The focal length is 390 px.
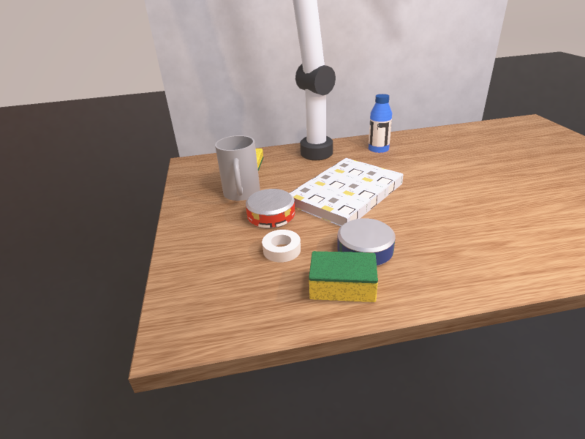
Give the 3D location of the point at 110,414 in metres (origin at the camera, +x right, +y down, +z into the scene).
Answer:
(-0.612, 0.656, 1.320)

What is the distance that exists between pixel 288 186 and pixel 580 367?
1.312m

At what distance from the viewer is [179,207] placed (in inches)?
29.27

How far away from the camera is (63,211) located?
2.483 meters

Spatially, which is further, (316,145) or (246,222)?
(316,145)

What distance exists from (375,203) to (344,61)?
59.4 cm

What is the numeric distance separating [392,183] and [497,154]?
1.000 ft

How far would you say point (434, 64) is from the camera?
3.861ft

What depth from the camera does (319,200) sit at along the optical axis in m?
0.697

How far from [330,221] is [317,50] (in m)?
0.347

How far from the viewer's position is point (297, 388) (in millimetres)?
1363

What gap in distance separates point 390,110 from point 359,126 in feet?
1.252

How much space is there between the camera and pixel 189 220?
703mm

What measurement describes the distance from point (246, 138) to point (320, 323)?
0.409 meters

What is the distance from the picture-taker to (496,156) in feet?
2.812

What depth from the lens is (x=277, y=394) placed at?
4.432 feet

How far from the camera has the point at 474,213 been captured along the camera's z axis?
675 millimetres

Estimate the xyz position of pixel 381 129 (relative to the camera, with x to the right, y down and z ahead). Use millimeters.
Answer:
(198, -200, 874)

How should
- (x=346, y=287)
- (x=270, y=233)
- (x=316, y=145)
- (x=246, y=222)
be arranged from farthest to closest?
(x=316, y=145) > (x=246, y=222) > (x=270, y=233) > (x=346, y=287)

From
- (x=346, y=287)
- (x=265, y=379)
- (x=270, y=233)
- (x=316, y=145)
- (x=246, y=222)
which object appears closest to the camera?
(x=346, y=287)

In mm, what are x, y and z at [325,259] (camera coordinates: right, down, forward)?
(45, 54, 529)

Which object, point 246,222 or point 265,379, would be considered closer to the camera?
point 246,222
